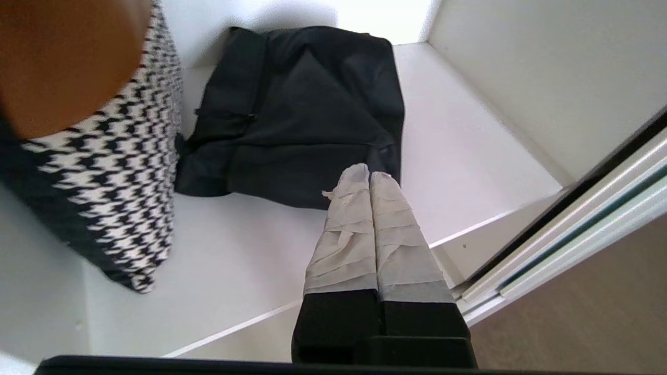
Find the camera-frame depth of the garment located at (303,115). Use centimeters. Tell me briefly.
Close to 47.9 centimetres.

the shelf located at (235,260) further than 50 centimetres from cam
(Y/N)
N

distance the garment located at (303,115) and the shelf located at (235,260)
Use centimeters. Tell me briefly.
Roughly 21.7 centimetres.

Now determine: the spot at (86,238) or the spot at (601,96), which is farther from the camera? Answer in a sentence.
The spot at (601,96) is farther.

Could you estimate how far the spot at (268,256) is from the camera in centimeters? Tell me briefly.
Roughly 44.1 centimetres.

